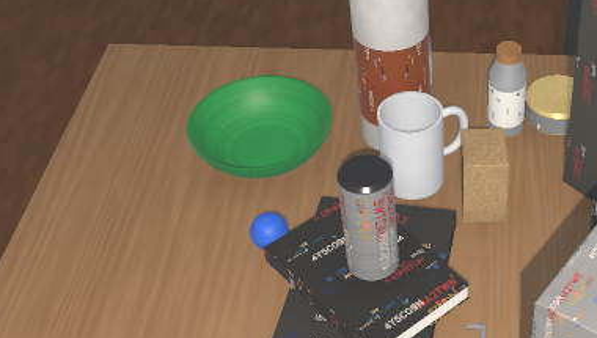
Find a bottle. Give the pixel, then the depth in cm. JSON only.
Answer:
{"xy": [387, 14], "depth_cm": 104.5}

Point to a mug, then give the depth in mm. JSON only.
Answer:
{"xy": [415, 150], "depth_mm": 1069}

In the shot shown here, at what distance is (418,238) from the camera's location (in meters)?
1.047

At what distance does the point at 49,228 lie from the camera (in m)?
1.157

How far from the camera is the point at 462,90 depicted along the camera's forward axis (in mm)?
1256

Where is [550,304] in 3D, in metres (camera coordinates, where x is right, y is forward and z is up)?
(0.172, 0.643, -0.092)

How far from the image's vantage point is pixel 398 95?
3.623ft

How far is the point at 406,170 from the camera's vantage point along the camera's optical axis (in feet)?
3.582

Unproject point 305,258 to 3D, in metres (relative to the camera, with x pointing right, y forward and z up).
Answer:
(0.008, 1.016, -0.094)

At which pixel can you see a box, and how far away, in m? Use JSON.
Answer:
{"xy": [484, 175], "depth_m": 1.032}

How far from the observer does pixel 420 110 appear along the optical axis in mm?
1119

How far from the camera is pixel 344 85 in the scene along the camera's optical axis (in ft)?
4.232

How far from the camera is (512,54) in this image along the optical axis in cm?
110.8
